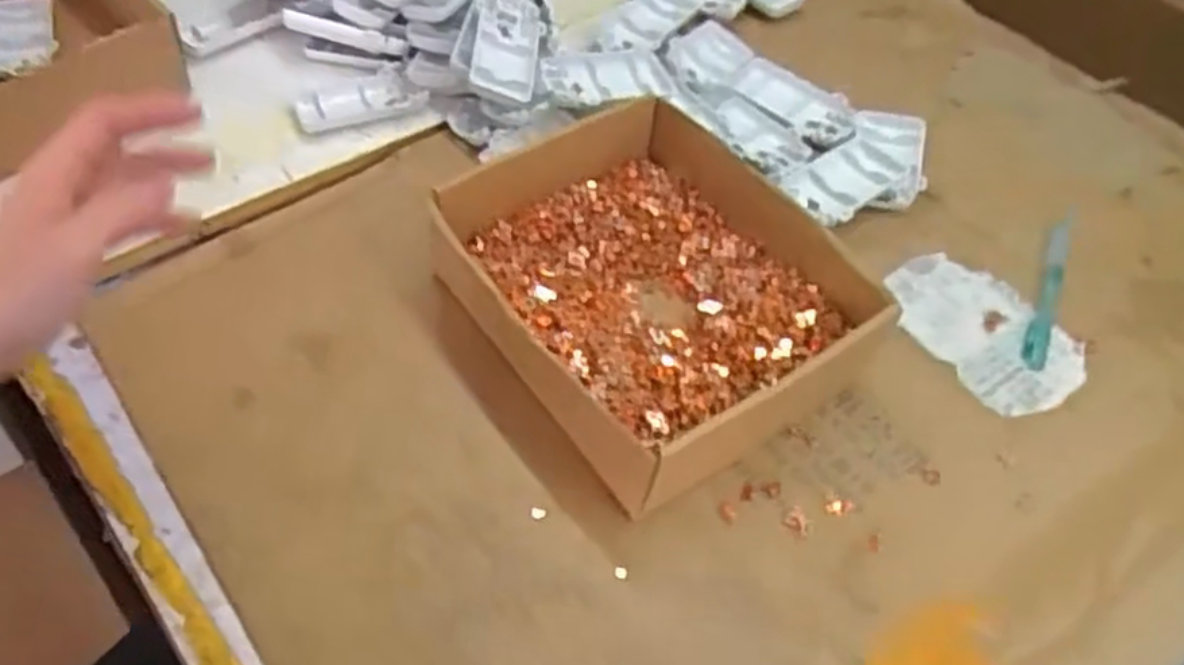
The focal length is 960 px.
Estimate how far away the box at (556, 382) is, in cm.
56.7
